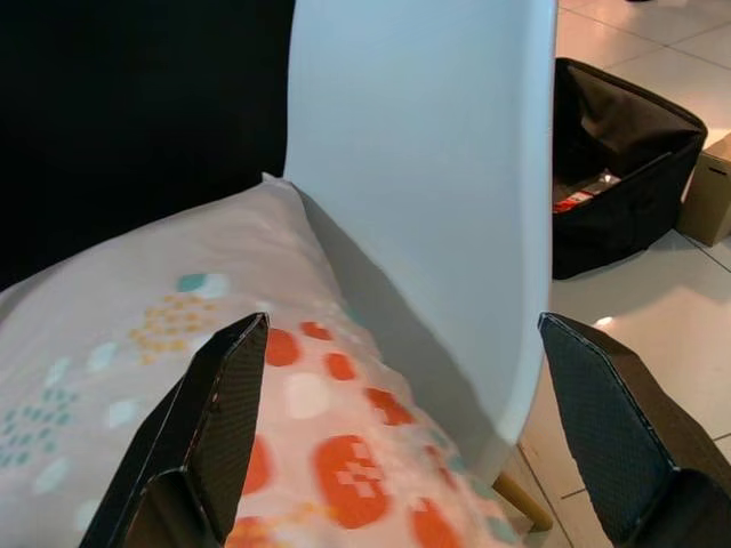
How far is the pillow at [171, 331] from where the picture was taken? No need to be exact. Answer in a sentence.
The camera is separated from the pillow at [171, 331] by 30 cm.
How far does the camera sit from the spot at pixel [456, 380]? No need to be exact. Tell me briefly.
The spot at pixel [456, 380] sits 36 cm from the camera.
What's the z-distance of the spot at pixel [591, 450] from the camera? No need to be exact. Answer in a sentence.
The spot at pixel [591, 450] has a depth from the camera of 9 cm.
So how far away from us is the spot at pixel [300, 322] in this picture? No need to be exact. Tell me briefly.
The spot at pixel [300, 322] sits 31 cm from the camera.
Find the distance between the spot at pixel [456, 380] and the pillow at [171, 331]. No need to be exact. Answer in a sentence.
The direct distance between the spot at pixel [456, 380] and the pillow at [171, 331] works out to 21 cm.
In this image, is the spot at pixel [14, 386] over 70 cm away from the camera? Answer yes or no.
no
